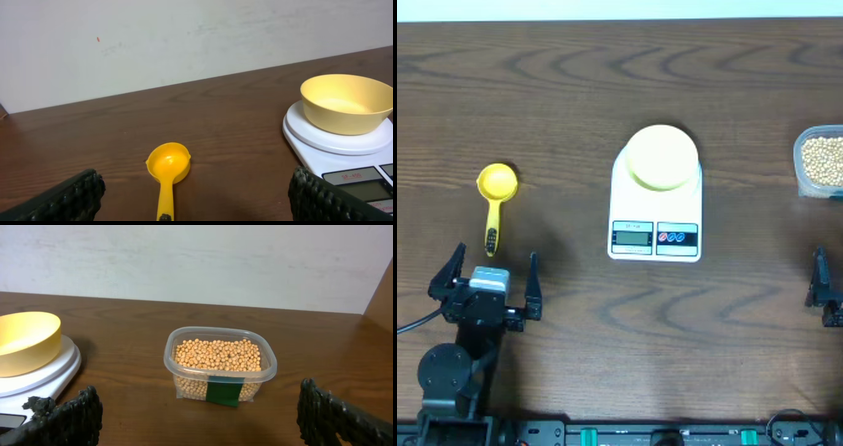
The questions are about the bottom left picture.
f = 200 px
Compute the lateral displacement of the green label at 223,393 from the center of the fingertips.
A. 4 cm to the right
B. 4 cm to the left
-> A
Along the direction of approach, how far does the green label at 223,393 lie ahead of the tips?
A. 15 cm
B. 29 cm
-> A
